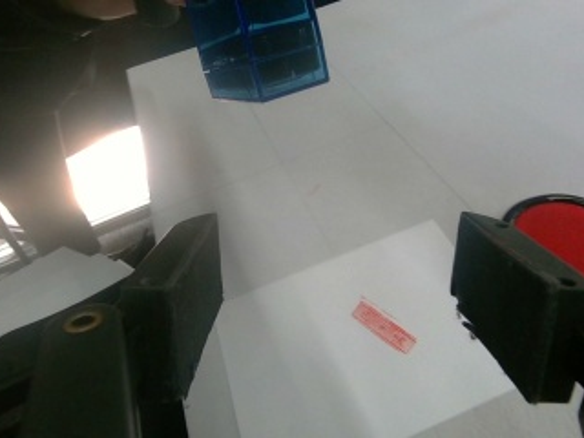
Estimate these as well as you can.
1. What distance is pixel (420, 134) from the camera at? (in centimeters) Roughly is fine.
Roughly 30 cm
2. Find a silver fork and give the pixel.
No silver fork in view, so I can't say.
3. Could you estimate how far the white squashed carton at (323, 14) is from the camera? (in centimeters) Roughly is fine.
No white squashed carton in view, so I can't say.
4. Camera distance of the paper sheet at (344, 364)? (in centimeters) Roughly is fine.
Roughly 20 cm
